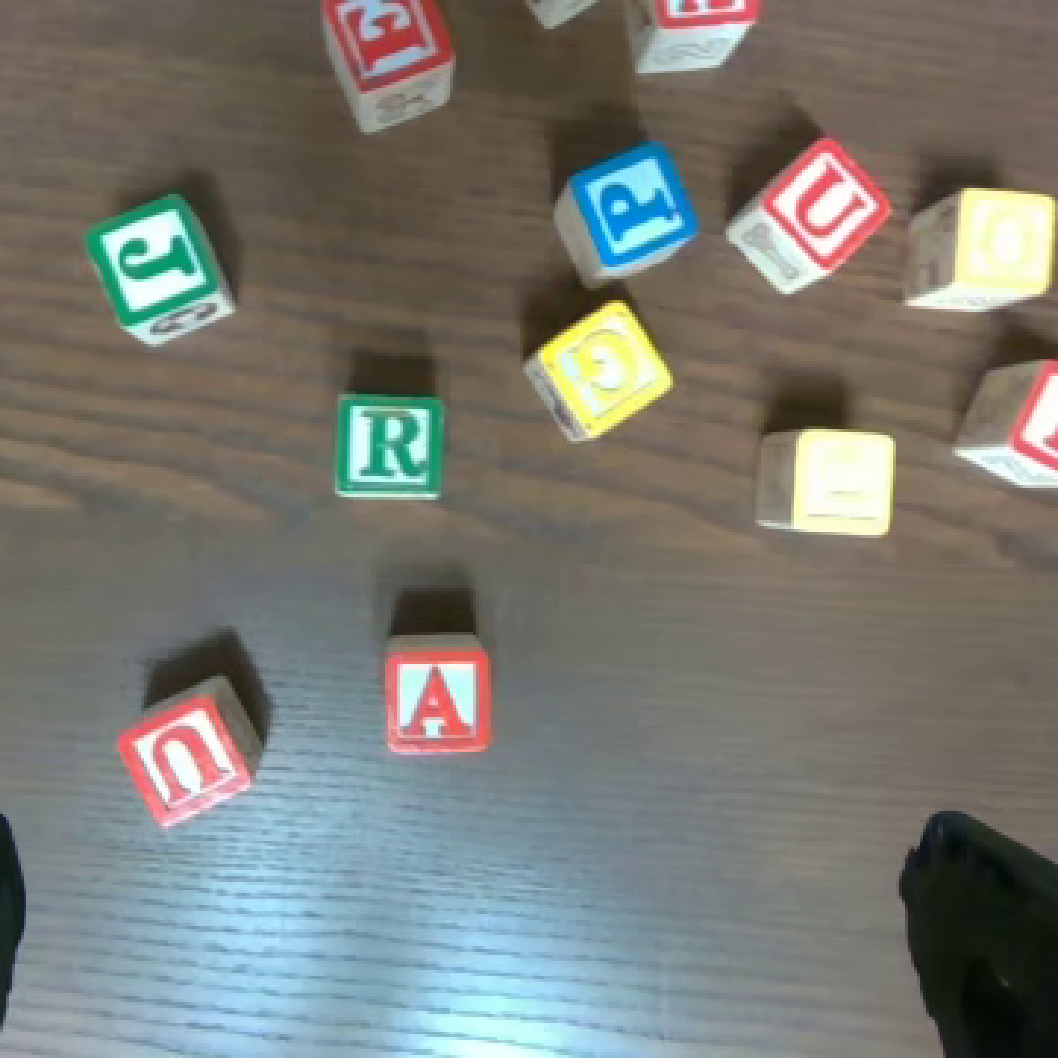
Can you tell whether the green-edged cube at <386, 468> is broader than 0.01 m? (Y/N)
Y

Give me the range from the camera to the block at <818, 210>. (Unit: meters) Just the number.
0.280

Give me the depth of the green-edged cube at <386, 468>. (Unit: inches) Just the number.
10.8

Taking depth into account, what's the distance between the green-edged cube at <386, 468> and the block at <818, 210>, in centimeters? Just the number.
14.8

